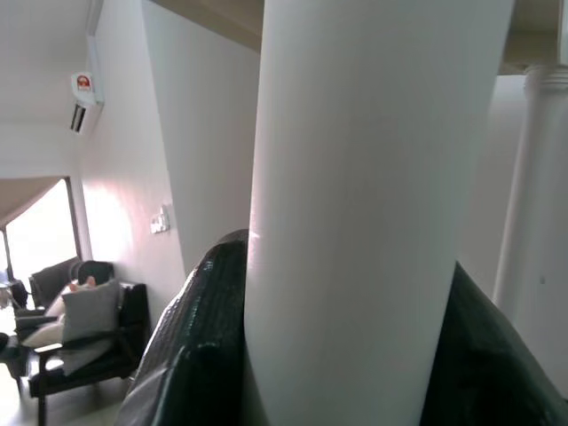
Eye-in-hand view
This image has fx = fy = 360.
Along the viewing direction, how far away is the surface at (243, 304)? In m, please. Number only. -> 0.060
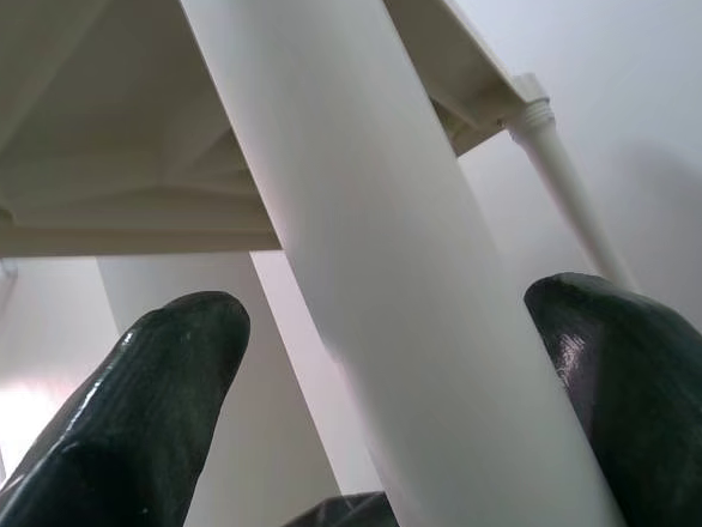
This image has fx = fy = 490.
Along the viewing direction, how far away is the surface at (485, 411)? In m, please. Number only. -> 0.066
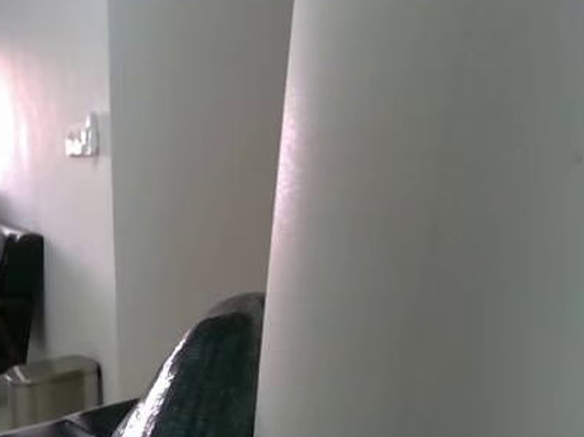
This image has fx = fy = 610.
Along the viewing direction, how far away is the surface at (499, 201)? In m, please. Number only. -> 0.062
